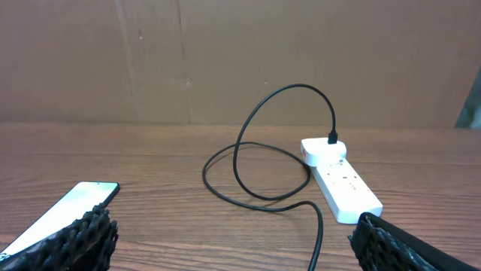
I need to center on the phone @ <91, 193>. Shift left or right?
left

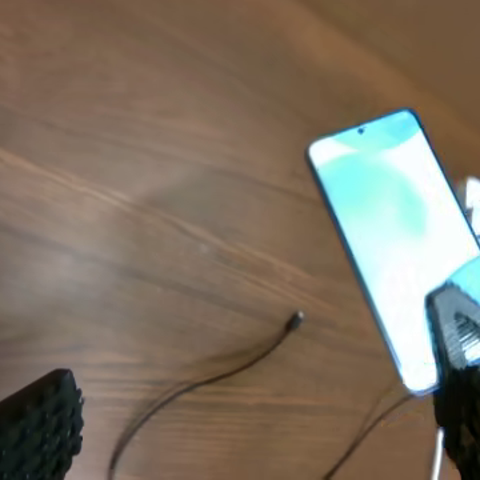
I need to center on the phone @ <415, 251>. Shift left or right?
right

